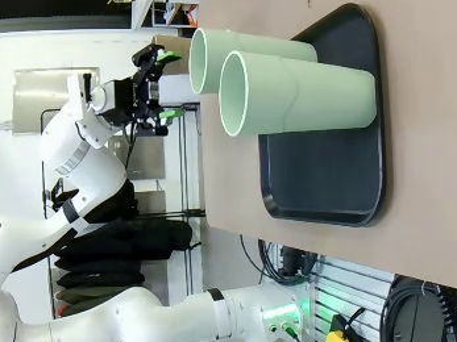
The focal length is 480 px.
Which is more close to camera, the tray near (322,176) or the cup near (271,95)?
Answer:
The cup.
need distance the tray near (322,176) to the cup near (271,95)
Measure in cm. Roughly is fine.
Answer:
About 21cm.
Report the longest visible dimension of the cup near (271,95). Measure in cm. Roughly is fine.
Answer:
About 17cm.
